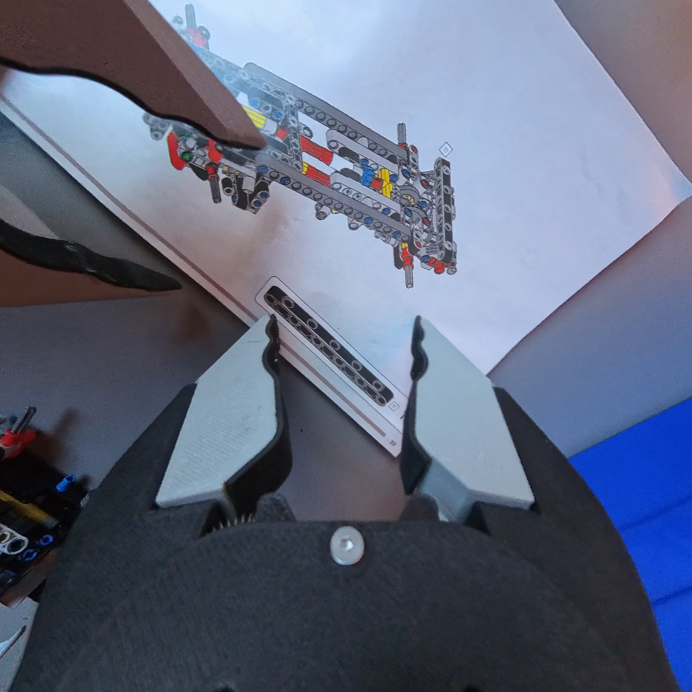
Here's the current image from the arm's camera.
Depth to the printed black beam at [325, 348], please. about 0.155 m
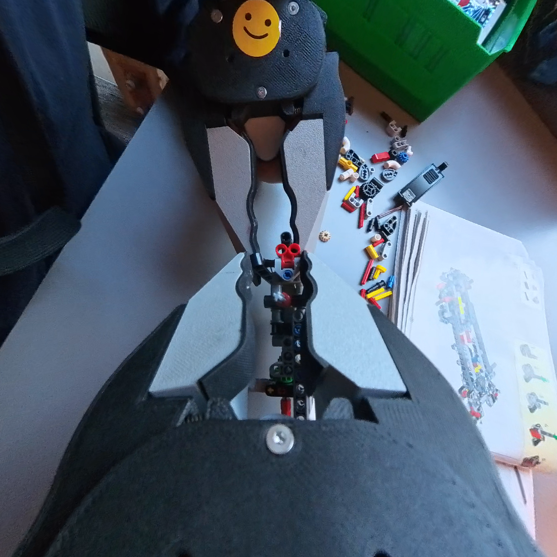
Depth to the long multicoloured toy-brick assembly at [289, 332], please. about 0.145 m
